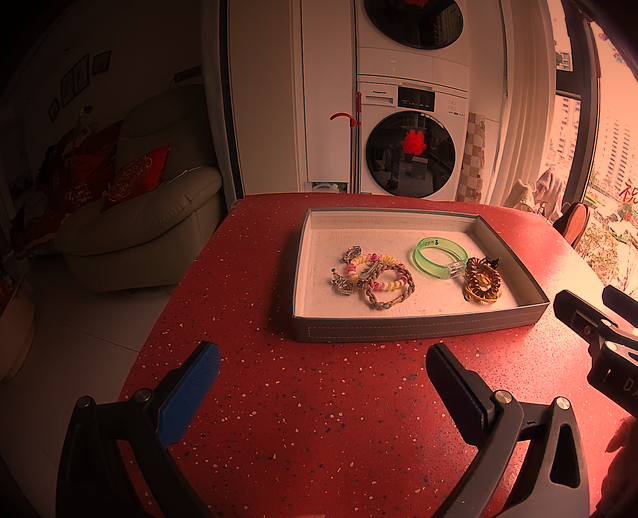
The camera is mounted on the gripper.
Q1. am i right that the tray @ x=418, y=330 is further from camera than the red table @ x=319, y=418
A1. Yes

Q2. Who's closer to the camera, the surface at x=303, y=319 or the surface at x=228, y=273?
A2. The surface at x=303, y=319

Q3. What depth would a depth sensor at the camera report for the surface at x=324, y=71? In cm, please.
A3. 90.1 cm

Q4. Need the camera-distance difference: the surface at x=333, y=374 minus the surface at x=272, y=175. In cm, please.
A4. -78.8 cm

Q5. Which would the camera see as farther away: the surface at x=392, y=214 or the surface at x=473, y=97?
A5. The surface at x=473, y=97

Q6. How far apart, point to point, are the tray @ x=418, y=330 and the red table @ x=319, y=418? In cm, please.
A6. 11.5 cm

